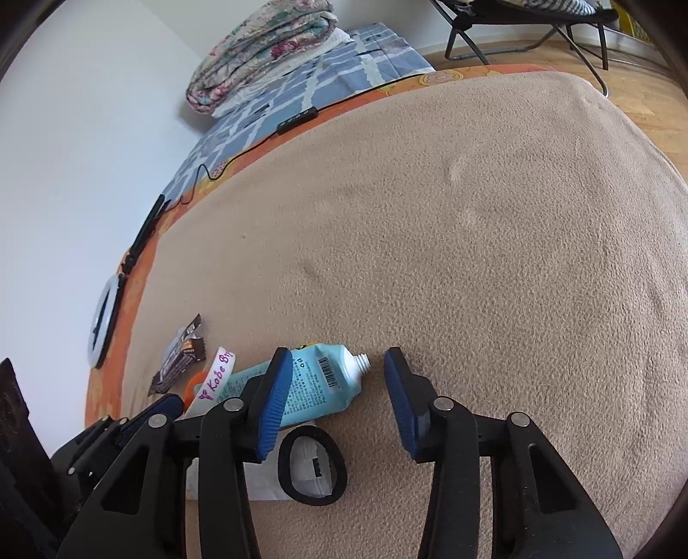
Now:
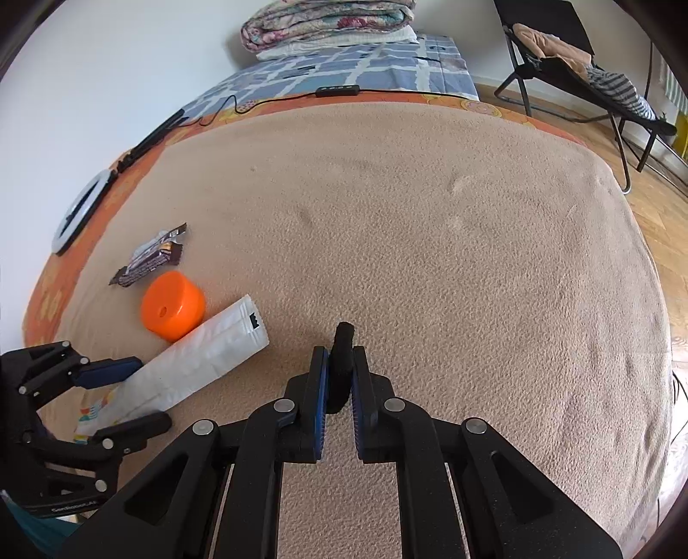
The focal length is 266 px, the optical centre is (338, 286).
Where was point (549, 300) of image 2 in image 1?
[595, 263]
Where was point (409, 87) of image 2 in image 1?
[363, 88]
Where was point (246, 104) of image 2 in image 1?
[217, 168]
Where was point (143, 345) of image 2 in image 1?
hidden
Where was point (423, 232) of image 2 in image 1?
[438, 243]
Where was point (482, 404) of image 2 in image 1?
[558, 413]
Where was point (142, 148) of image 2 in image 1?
[139, 244]
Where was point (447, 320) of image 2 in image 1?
[497, 336]
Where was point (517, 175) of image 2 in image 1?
[508, 133]
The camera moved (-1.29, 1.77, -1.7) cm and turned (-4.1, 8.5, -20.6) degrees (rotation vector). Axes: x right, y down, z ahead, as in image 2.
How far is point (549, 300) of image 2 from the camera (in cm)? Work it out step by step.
Same point in image 1: (595, 263)
Lens distortion: too large to triangulate
Estimated depth ≈ 12.3 cm
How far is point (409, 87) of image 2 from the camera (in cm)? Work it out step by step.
Same point in image 1: (363, 88)
Lens distortion: too large to triangulate
Estimated depth ≈ 35.1 cm
